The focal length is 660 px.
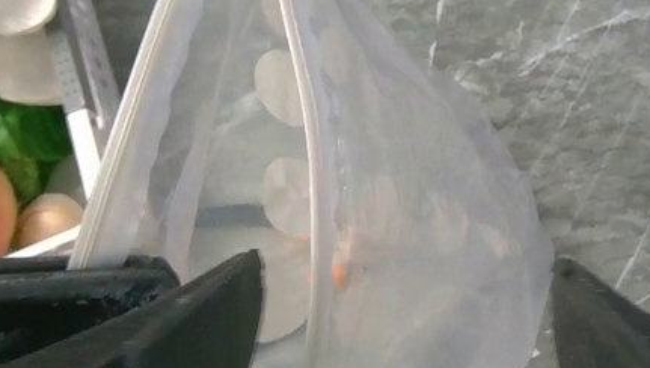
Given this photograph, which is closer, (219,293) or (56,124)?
(219,293)

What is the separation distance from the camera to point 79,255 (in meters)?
0.161

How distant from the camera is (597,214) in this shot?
0.366 m

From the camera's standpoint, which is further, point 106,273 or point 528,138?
point 528,138

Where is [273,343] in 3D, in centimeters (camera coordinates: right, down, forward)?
(-2.8, 9.1, 38.1)

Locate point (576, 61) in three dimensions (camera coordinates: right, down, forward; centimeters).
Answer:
(15.7, -7.7, 38.9)

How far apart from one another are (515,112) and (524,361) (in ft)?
0.488

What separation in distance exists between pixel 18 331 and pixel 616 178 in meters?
0.324

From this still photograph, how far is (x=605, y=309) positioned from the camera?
0.102 meters

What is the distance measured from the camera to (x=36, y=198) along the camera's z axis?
0.410 metres

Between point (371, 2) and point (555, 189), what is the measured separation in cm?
17.1

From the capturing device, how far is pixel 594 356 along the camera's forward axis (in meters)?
0.095

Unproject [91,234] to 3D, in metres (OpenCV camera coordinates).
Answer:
(-0.053, 0.012, 0.162)

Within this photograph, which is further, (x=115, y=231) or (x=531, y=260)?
(x=531, y=260)

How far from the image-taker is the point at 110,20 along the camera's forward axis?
1.553ft

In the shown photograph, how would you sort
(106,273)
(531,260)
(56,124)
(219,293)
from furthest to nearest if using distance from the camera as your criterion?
1. (56,124)
2. (531,260)
3. (106,273)
4. (219,293)

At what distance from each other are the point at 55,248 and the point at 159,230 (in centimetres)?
19.0

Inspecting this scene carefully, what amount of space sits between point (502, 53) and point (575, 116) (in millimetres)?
61

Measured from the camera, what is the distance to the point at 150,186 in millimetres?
175

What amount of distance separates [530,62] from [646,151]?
0.090m

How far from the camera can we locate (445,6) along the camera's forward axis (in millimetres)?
418

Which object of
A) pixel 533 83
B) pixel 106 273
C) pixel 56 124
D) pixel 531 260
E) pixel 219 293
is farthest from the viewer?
pixel 56 124

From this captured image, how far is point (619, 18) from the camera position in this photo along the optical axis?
1.275ft
